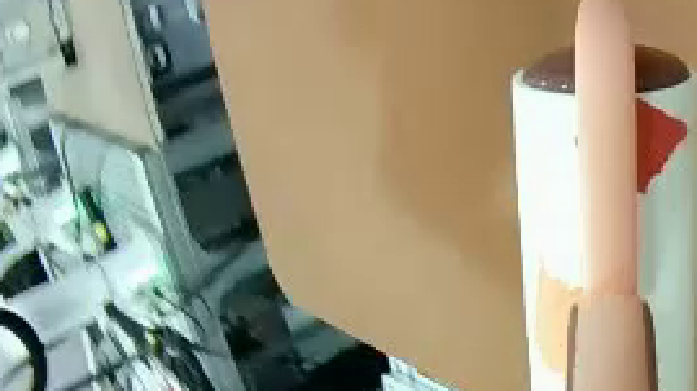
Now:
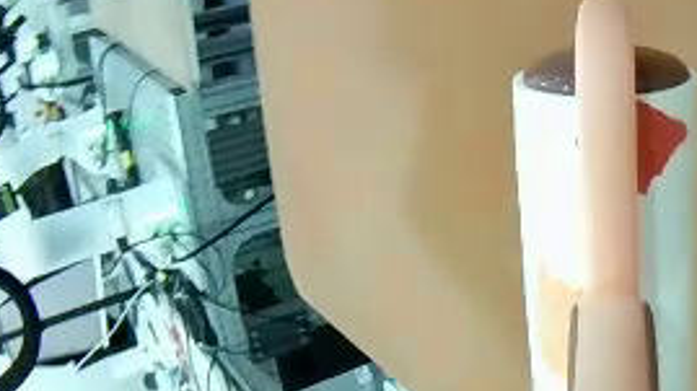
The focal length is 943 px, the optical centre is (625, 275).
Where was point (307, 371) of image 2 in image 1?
out of view
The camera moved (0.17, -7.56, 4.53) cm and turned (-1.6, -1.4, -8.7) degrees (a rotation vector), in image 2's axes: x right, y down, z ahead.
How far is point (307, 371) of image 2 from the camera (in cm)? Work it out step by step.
In image 1: out of view, so can't triangulate
Estimated depth ≈ 251.3 cm
